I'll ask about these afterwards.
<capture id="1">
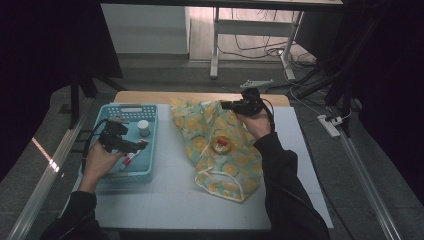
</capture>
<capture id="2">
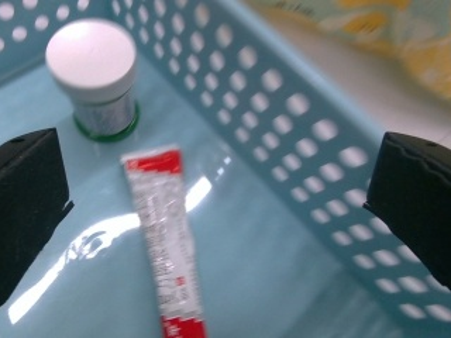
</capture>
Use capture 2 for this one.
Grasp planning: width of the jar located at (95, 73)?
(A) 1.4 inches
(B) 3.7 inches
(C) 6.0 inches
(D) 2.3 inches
A
